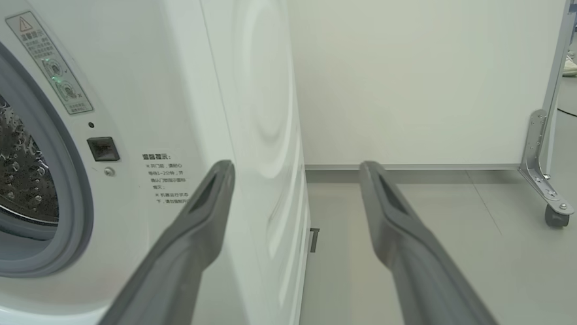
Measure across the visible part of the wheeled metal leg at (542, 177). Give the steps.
True size ≈ 24.3 cm
Edges: (528, 125), (556, 227)
Size in the image = sqrt((556 - 528)^2 + (227 - 125)^2) = 106 px
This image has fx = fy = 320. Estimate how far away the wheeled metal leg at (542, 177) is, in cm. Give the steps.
Depth = focal length * true size / size in the image = 320 * 24.3 / 106 = 73.4 cm
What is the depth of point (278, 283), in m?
0.414
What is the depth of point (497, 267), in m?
0.634
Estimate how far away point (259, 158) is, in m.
0.346
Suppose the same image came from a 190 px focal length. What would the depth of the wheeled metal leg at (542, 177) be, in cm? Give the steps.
Depth = focal length * true size / size in the image = 190 * 24.3 / 106 = 43.6 cm
